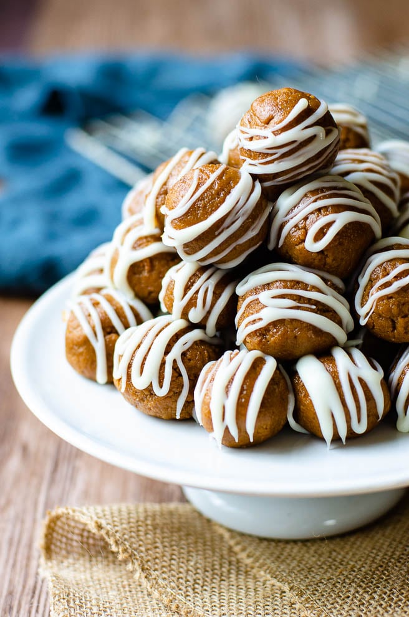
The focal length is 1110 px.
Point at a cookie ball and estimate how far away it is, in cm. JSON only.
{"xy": [290, 312], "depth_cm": 34.6}
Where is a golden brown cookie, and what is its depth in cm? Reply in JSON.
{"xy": [242, 398], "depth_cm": 34.3}
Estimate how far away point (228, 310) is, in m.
0.36
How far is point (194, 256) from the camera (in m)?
0.36
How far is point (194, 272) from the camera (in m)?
0.36
